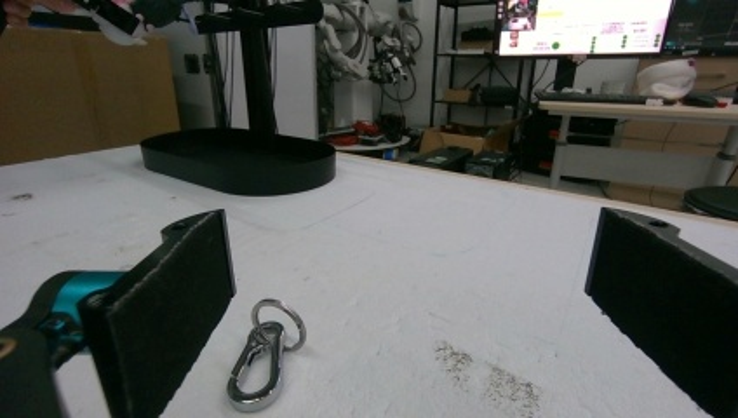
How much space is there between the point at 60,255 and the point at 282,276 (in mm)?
171

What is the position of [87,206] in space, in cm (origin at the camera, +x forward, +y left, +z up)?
(36.6, 27.3, 0.3)

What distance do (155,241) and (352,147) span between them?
2.73 metres

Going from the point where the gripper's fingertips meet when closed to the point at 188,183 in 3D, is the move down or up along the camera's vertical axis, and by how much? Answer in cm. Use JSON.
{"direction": "up", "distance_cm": 3.8}

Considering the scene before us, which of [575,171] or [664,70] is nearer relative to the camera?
[664,70]

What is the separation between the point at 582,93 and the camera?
1451 millimetres

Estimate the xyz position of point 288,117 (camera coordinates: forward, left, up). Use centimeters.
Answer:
(250.0, 52.8, 61.1)

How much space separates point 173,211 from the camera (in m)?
0.35

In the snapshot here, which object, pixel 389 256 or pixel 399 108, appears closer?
pixel 389 256

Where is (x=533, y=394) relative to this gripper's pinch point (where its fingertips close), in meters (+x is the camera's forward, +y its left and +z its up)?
(0.048, -0.062, -0.070)

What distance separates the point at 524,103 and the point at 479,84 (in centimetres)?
40.8

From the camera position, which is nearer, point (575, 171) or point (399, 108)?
point (575, 171)

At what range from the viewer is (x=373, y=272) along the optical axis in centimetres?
25.3

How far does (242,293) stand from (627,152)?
1.81 m

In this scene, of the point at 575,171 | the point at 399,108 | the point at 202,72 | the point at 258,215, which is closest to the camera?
the point at 258,215

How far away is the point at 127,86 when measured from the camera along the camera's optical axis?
6.021 feet

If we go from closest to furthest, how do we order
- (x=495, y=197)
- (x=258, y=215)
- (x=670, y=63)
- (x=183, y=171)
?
(x=258, y=215) < (x=495, y=197) < (x=183, y=171) < (x=670, y=63)

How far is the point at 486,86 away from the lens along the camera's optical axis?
3133mm

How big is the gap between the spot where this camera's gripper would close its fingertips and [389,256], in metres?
0.16

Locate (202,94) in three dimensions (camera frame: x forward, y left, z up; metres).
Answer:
(2.257, 0.991, 0.690)

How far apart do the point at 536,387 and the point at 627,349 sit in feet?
0.19

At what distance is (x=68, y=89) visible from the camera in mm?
1648

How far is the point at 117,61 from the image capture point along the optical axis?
69.99 inches

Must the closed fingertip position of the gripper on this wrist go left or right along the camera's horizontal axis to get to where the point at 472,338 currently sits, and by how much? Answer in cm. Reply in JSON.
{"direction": "right", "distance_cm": 4.4}

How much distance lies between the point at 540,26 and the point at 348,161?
4.533 feet

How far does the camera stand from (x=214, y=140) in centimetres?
60.0

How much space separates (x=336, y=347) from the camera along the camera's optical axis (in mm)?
187
